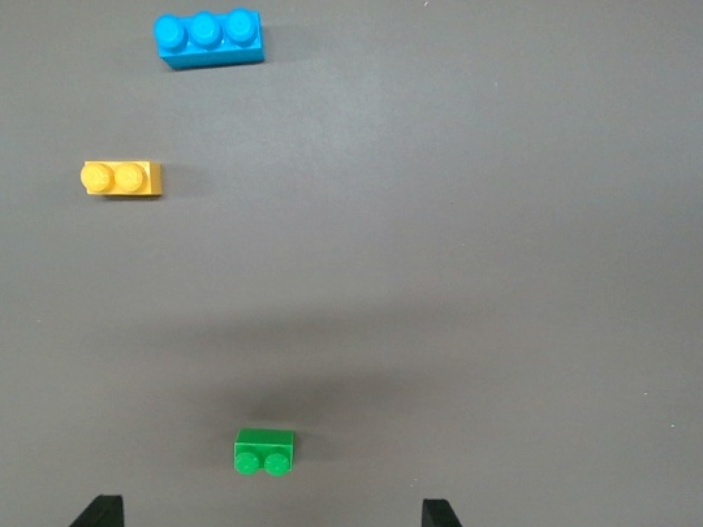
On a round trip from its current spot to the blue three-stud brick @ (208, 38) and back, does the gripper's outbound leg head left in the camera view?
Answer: Yes.
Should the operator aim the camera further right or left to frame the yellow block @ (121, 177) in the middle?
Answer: Left.
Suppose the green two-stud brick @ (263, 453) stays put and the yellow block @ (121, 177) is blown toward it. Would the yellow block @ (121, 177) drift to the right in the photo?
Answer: Yes.
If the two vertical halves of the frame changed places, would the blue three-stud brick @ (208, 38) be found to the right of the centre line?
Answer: Yes.
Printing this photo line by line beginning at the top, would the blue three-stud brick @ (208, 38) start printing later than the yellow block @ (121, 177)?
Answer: No.
